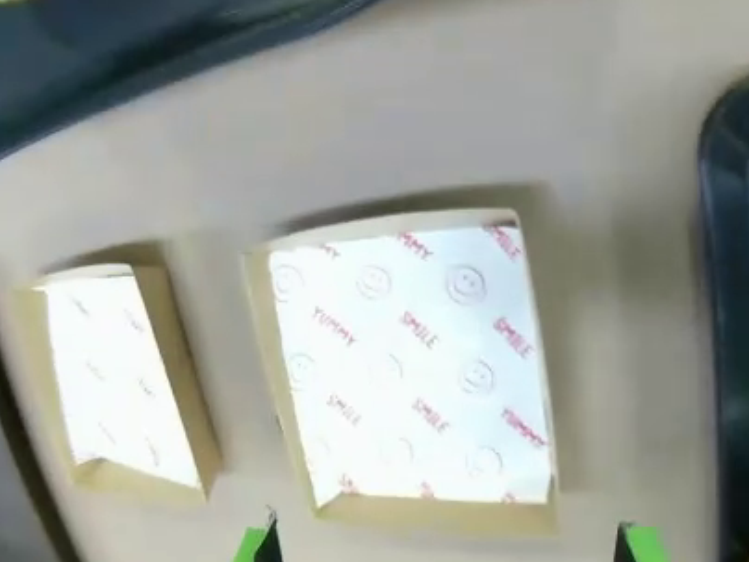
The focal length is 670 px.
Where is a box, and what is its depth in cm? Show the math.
Pixel: (399, 331)
Edges: (381, 217), (422, 526)
Size in the image = √((422 − 381)² + (526 − 217)²) = 312 px
Physical size ≈ 15.4 cm
Depth = focal length × physical size ÷ size in the image = 670 × 15.4 ÷ 312 = 33.1 cm
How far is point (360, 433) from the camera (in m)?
0.34
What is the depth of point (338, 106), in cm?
28.4
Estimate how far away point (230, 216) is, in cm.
32.4
